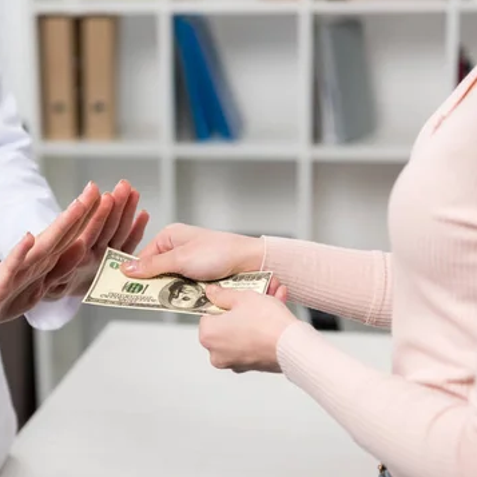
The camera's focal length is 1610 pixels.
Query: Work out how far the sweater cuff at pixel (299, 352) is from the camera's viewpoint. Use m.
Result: Roughly 1.41 m.
